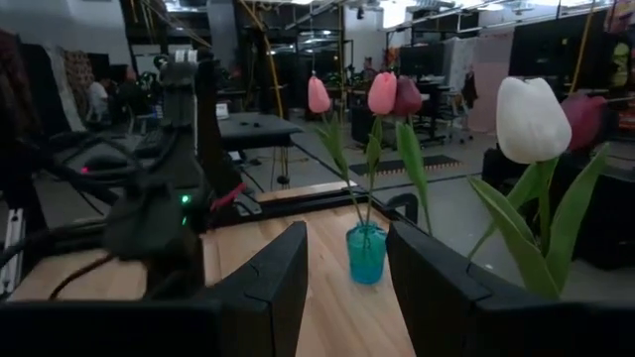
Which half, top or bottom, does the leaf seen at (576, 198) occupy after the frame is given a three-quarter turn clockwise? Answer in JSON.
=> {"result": "top"}
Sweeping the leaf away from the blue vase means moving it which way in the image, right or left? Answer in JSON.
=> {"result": "right"}
